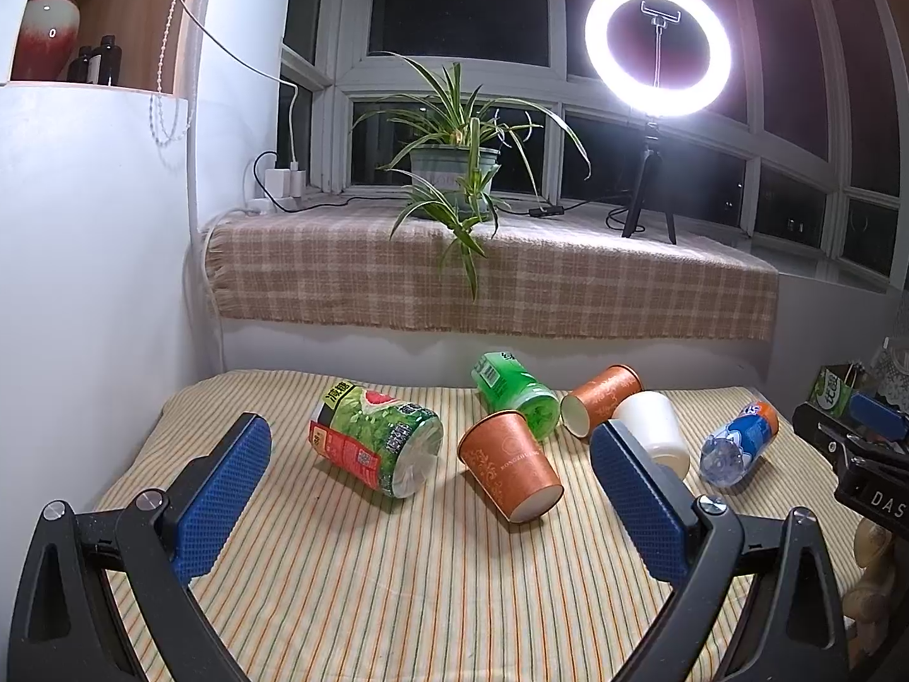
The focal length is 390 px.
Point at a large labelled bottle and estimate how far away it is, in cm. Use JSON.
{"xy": [379, 438], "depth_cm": 29.4}
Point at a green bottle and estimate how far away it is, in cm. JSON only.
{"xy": [511, 394], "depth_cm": 38.9}
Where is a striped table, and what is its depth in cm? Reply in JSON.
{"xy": [363, 605], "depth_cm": 21.0}
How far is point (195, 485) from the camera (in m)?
0.07
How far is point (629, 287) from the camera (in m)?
0.49
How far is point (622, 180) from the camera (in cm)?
118.0
